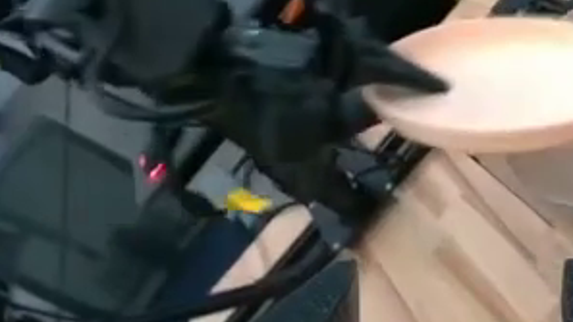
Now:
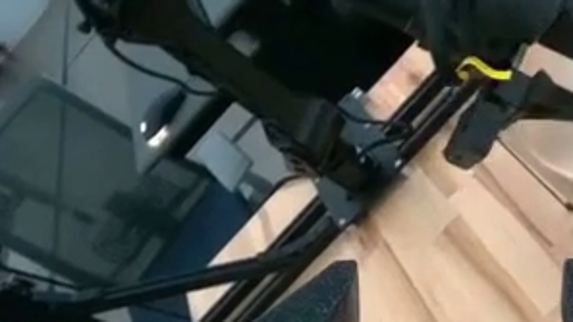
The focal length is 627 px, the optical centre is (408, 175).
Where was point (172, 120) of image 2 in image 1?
[172, 151]
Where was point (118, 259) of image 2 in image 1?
[122, 292]
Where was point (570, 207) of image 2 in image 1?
[550, 223]
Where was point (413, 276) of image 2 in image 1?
[406, 297]
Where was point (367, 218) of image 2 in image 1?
[360, 242]
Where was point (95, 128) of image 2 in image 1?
[97, 164]
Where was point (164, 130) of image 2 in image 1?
[164, 161]
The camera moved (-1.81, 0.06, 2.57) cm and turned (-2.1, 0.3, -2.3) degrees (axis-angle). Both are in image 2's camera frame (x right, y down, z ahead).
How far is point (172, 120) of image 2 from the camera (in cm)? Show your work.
Same point in image 1: (172, 151)
Lens distortion: small
Without the rotation = (172, 151) rotated by (2.1, -0.3, 2.3) degrees = (169, 118)
Disparity in x = 169 − 172 = -3 px, too small to triangulate
Depth ≈ 123.9 cm
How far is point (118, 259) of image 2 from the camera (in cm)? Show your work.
Same point in image 1: (122, 292)
Lens distortion: small
Without the rotation = (122, 292) rotated by (2.1, -0.3, 2.3) degrees = (116, 257)
Disparity in x = 116 − 118 = -2 px, too small to triangulate
Depth ≈ 187.4 cm
